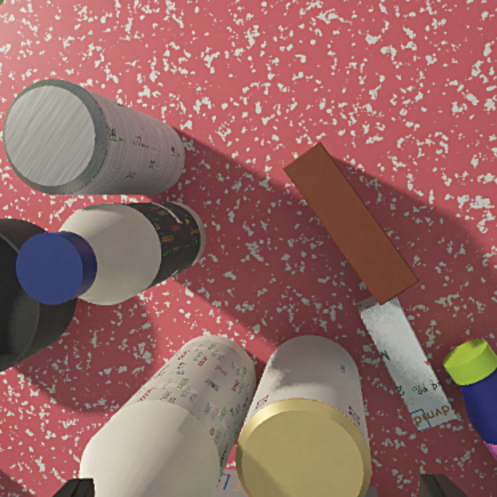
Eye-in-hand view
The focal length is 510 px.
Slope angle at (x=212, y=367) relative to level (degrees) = 90
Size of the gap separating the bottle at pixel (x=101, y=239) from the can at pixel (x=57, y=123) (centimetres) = 0.6
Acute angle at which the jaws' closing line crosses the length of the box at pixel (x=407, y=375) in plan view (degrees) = 64
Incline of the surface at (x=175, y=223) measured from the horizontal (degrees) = 90
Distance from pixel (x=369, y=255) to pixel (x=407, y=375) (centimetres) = 9.0
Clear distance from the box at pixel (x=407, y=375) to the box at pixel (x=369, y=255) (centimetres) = 0.6
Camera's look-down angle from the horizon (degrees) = 79
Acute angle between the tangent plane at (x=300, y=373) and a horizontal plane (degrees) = 90
